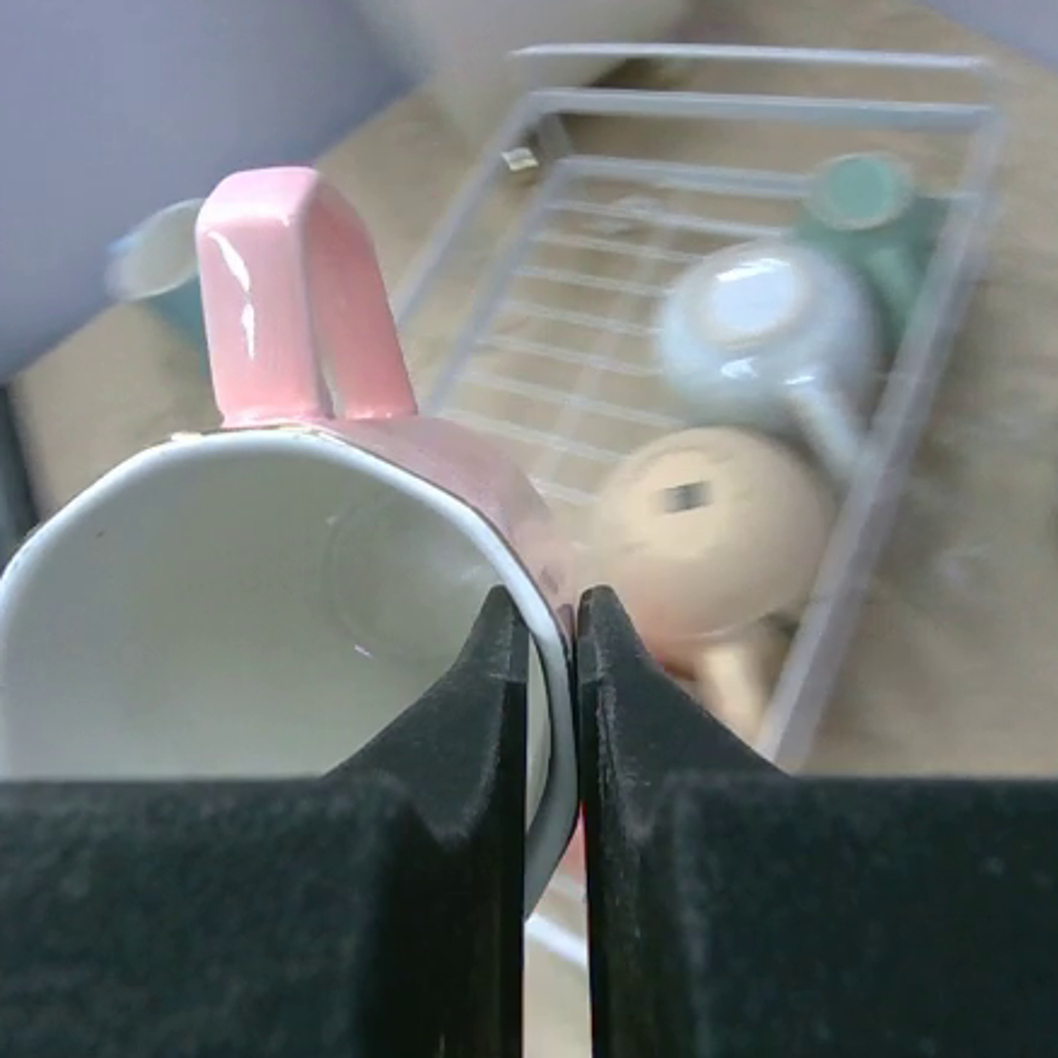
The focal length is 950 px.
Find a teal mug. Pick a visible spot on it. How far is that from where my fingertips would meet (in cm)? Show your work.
Where the fingertips would meet: at (557, 601), depth ≈ 15.0 cm
Teal mug: at (868, 216), depth ≈ 43.1 cm
Forward = object depth - fingertip depth = 43.1 - 15.0 = 28.1 cm
Right of the fingertips ≈ 14.0 cm
Down from the fingertips ≈ -14.6 cm
Straight-line distance = √(forward² + right² + down²) = √(28.1² + 14.0² + (-14.6)²) = 34.6 cm
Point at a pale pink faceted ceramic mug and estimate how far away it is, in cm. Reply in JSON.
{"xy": [271, 578], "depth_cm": 16.8}
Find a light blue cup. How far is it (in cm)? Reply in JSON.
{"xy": [153, 264], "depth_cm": 63.3}
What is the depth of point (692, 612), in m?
0.342
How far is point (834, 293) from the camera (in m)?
0.394
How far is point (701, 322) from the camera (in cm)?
39.7
